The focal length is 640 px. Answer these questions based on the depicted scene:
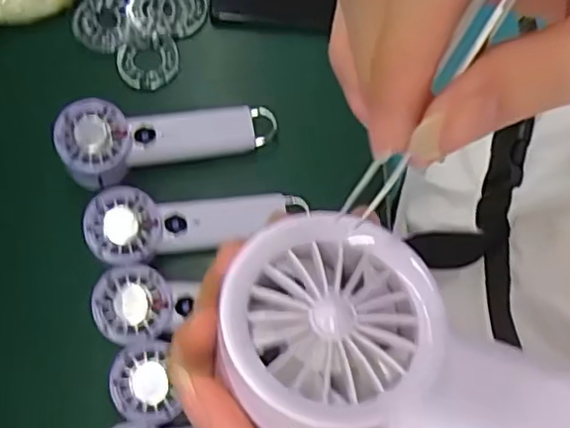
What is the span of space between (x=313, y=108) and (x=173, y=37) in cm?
17.5

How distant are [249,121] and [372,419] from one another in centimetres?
46.7

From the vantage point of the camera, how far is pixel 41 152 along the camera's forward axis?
746mm

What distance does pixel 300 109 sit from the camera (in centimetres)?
71.9

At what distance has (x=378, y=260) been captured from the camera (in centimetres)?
19.1

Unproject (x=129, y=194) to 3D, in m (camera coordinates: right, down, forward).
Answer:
(-0.133, -0.016, 0.547)

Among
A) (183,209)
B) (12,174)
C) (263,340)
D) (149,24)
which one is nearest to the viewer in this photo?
(263,340)

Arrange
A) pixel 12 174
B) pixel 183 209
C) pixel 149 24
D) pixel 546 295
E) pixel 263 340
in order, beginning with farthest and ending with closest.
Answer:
pixel 12 174, pixel 149 24, pixel 183 209, pixel 546 295, pixel 263 340

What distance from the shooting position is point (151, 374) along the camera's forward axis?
514 millimetres

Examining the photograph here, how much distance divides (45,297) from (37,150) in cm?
19.5

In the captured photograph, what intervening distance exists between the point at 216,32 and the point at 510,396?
20.87 inches

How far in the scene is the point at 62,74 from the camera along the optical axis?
2.279 ft

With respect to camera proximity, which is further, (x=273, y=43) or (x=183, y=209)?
(x=273, y=43)

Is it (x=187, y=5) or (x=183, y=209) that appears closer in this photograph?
(x=183, y=209)

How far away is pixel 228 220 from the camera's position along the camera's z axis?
576 millimetres

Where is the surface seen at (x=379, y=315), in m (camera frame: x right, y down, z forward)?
(0.027, 0.029, 0.182)

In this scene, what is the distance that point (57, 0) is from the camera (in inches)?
24.57

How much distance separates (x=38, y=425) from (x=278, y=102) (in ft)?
1.634

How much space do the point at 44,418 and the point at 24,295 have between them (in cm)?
15.7

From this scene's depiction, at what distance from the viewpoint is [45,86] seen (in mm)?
696

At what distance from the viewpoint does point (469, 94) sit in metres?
0.139

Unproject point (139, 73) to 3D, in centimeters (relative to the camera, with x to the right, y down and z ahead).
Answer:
(-14.4, -13.8, 63.2)

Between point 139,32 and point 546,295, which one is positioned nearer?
point 546,295
